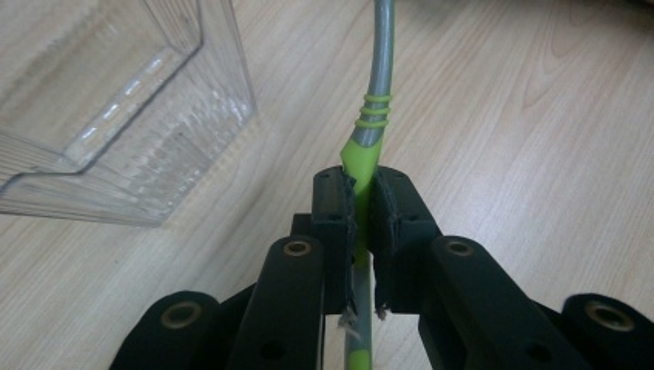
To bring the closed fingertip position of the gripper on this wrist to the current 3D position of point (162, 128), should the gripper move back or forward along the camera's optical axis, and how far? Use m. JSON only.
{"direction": "forward", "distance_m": 0.025}

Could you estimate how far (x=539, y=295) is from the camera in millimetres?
192

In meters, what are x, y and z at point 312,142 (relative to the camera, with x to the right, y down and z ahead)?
(-0.009, -0.027, 0.209)

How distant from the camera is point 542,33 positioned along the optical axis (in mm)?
233

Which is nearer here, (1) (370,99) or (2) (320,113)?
(1) (370,99)

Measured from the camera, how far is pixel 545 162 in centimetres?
21.1

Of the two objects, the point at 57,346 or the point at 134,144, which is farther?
the point at 57,346

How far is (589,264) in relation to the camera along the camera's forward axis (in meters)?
0.197

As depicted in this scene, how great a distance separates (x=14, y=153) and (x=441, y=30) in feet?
0.937

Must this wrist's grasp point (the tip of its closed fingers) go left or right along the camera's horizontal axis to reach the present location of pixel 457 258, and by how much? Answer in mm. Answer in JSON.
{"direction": "right", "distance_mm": 18}

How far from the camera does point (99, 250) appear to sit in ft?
0.628

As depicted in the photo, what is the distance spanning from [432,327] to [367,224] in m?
0.037

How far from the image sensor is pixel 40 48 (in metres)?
0.218

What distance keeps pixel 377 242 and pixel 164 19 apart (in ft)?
0.619

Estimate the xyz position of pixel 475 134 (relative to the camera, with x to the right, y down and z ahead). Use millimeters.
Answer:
(95, -32, 214)

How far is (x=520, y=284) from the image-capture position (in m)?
0.193

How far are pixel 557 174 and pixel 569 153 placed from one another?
0.70 inches

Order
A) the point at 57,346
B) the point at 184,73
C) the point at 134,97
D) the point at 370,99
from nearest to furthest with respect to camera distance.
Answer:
the point at 370,99 < the point at 184,73 < the point at 57,346 < the point at 134,97

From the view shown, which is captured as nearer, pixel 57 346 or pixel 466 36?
pixel 57 346

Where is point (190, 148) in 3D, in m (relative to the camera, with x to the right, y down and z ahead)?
(-0.069, -0.019, 0.169)

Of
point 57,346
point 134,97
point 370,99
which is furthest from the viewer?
point 134,97

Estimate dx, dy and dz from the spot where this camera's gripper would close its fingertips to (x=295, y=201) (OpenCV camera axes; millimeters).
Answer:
(-29, 2, 87)

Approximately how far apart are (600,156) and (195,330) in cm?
25.6

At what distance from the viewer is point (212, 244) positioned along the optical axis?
19.4 cm

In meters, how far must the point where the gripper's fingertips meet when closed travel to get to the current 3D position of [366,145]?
0.025

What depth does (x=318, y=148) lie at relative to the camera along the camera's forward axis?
20.9 cm

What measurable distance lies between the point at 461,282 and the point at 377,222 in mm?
33
